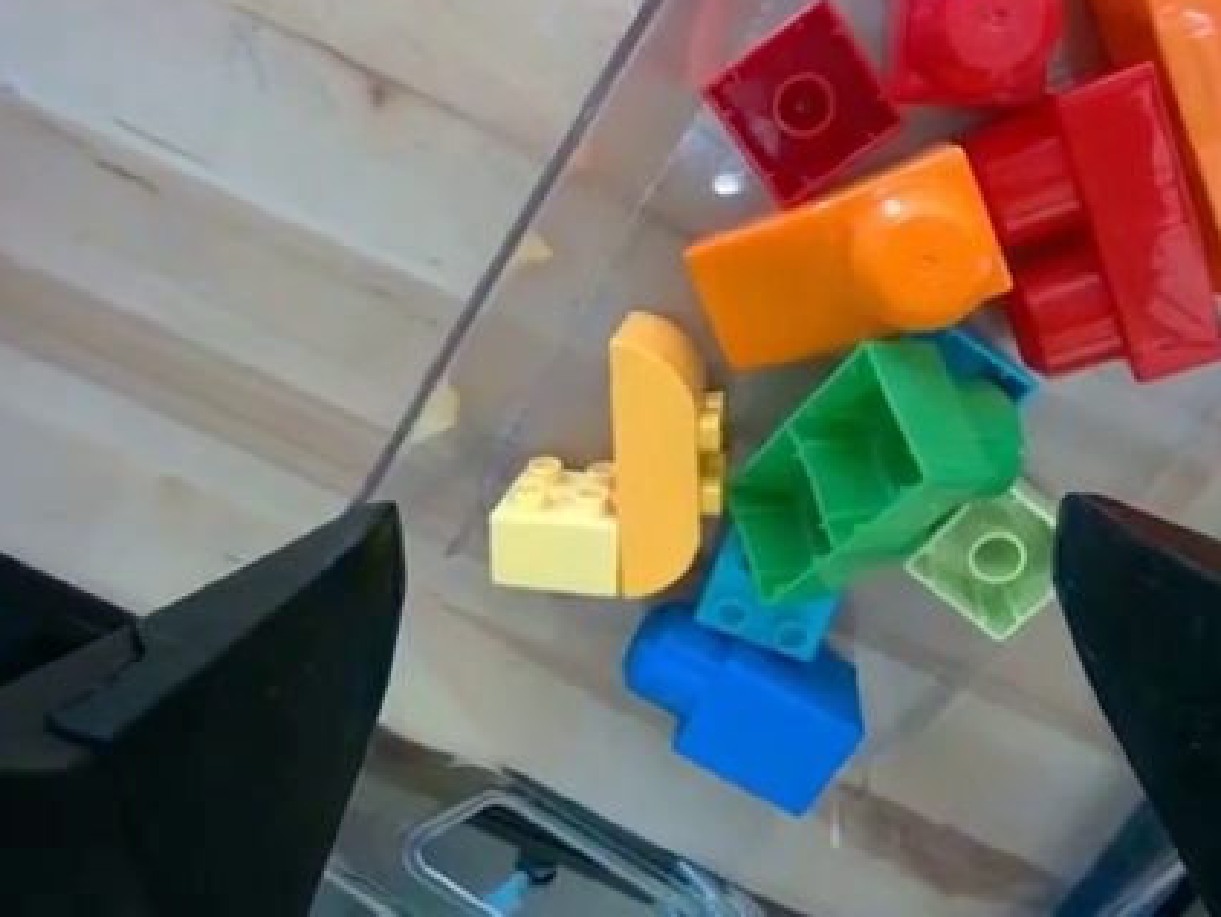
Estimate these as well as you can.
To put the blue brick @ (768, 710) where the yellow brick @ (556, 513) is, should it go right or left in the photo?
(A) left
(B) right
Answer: (A) left
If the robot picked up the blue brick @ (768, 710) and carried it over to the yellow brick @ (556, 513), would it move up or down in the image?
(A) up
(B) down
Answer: (A) up
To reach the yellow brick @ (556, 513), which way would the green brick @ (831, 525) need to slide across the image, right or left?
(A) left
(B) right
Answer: (A) left
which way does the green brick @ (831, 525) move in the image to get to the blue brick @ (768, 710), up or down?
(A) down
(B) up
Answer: (A) down
